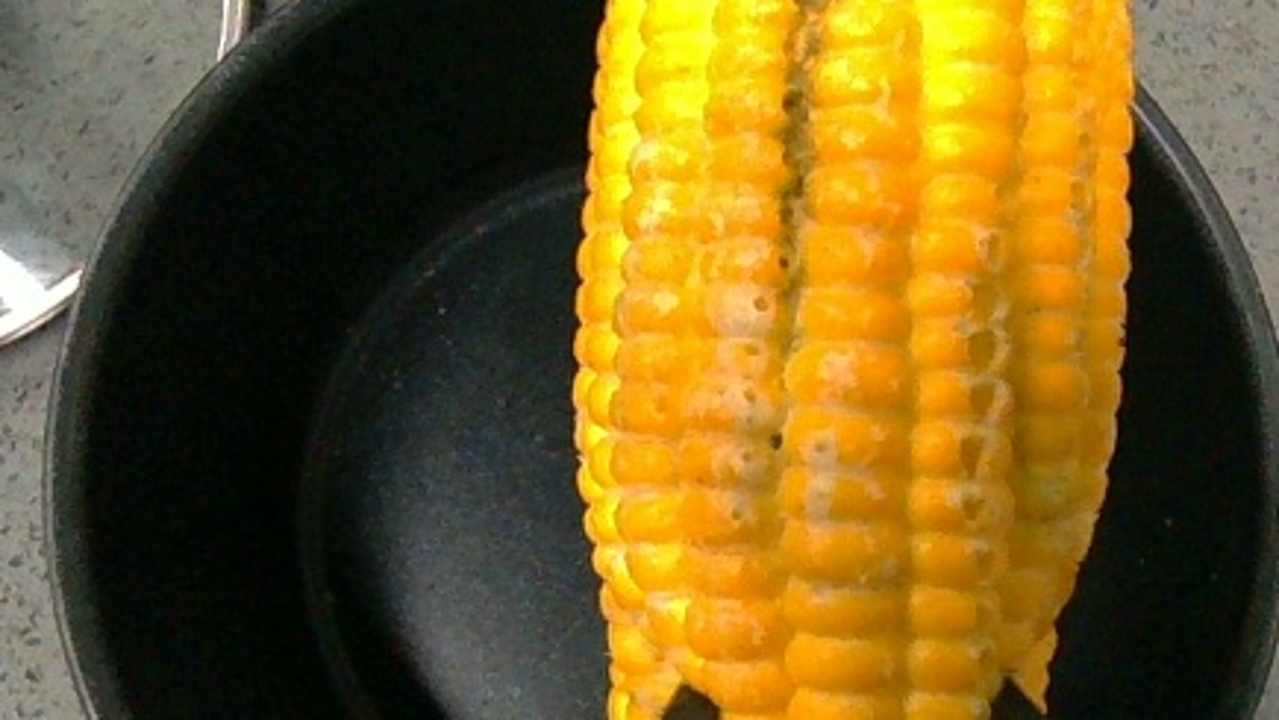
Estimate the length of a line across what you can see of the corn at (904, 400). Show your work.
Actual size ≈ 4.3 cm
Edges: (574, 389), (1115, 407)
Size in pixels = √((1115 - 574)² + (407 - 389)²) = 541 px
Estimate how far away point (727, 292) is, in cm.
8.6
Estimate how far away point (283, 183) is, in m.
0.191
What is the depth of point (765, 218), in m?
0.086
